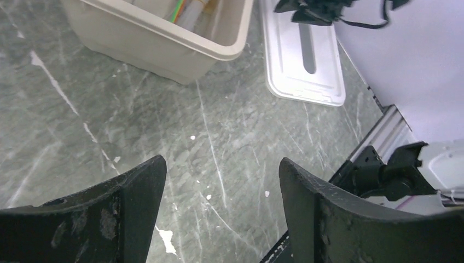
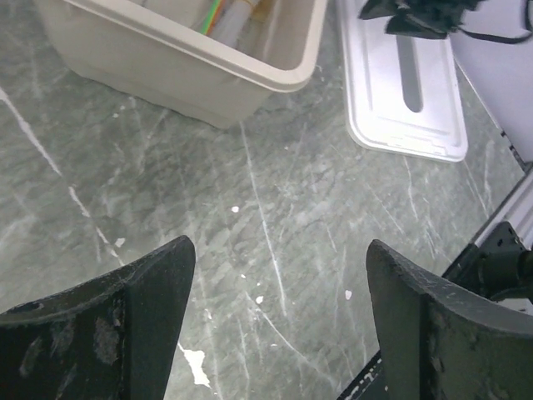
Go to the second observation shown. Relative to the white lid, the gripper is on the left.
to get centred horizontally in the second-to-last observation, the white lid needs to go left.
